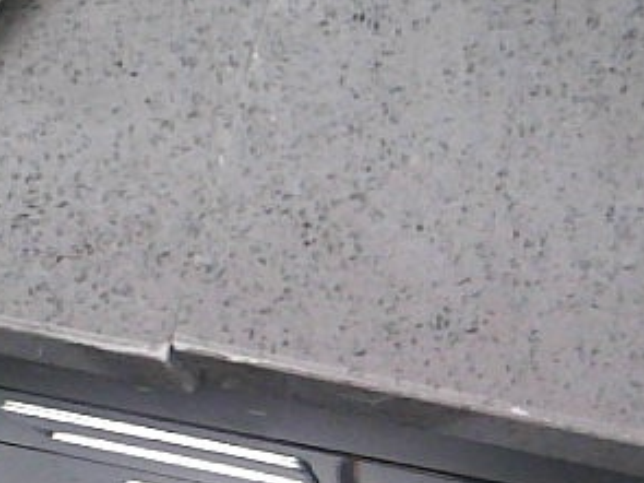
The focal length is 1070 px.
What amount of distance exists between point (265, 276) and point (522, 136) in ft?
0.28

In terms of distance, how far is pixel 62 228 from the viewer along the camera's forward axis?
0.31m

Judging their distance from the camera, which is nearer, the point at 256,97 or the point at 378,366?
the point at 378,366

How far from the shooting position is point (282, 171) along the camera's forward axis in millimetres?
311

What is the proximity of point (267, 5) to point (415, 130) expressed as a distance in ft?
0.21

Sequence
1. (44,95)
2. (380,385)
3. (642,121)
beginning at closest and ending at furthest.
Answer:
(380,385)
(642,121)
(44,95)

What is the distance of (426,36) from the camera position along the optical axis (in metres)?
0.32

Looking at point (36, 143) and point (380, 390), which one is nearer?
point (380, 390)

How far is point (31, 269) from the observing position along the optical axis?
0.31 meters

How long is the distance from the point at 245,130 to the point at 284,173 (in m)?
0.02

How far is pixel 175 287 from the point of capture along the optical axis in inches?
11.84

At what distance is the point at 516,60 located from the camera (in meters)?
0.32

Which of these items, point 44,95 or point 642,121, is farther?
point 44,95

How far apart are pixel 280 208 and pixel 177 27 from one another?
7.0cm

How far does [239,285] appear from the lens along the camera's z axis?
0.30 metres

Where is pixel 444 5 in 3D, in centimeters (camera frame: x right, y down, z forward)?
(3.7, -7.1, 32.7)

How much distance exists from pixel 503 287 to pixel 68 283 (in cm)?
12.2

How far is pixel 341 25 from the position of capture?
32.8 centimetres

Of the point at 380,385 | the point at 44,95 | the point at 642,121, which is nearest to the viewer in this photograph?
the point at 380,385

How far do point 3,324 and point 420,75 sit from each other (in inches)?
5.51

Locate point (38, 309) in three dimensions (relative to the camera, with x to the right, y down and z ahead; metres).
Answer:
(-0.080, 0.019, 0.302)

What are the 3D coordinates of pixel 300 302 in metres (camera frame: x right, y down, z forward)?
(-0.006, 0.017, 0.296)

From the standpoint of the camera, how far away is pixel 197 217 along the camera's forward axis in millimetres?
308
